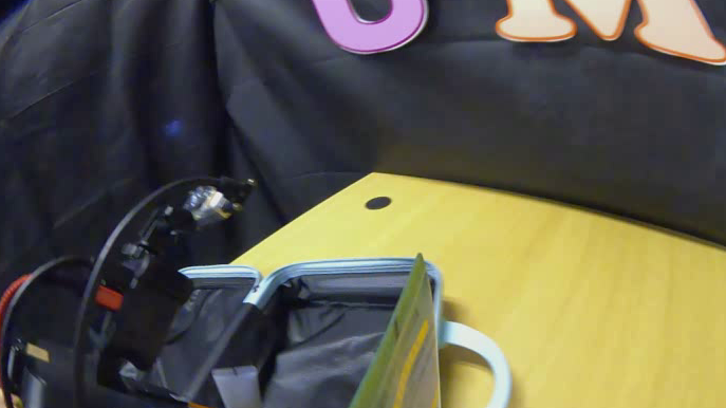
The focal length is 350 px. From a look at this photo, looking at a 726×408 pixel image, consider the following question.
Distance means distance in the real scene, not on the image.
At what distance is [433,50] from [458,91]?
0.100 metres

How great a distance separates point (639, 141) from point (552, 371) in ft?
1.355

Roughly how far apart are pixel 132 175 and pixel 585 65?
1.032 meters

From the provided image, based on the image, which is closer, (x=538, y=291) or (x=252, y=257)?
(x=538, y=291)

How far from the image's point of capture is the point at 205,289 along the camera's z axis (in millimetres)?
478

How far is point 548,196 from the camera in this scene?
55.9 cm

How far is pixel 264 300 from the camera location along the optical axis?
394mm

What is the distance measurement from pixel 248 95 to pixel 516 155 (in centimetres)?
73.4

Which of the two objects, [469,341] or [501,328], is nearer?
[469,341]

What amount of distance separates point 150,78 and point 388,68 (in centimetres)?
52.8

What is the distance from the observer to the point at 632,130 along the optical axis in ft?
1.284

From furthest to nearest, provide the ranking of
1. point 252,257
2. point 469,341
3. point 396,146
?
point 396,146
point 252,257
point 469,341

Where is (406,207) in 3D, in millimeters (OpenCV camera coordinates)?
(84, 7, 666)

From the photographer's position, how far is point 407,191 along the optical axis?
28.83 inches

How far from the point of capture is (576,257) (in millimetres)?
413

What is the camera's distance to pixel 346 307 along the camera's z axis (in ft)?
1.350

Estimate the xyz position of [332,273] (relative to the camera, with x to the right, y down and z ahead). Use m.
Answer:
(-0.038, 0.095, 0.407)

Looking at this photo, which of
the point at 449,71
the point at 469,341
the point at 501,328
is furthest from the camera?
the point at 449,71

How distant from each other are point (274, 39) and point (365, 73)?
0.305m

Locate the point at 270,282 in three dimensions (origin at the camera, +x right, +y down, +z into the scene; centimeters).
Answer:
(-12.0, 10.9, 41.2)

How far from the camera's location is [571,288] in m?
0.363

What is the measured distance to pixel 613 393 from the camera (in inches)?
8.35

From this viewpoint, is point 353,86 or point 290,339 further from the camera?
point 353,86
